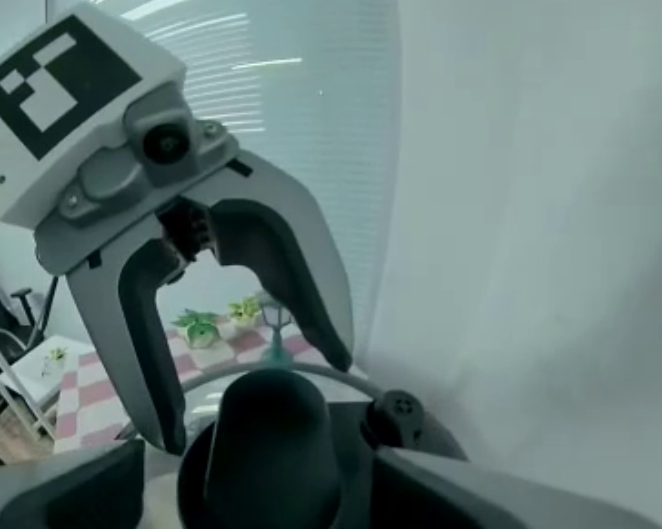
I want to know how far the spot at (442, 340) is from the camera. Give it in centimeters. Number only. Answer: 76.8
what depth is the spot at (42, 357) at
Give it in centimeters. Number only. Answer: 74.9
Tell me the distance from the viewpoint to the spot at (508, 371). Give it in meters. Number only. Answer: 0.551
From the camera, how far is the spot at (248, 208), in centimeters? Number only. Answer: 12.9
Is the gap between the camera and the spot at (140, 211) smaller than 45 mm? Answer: no
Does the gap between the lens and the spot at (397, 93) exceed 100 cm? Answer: no
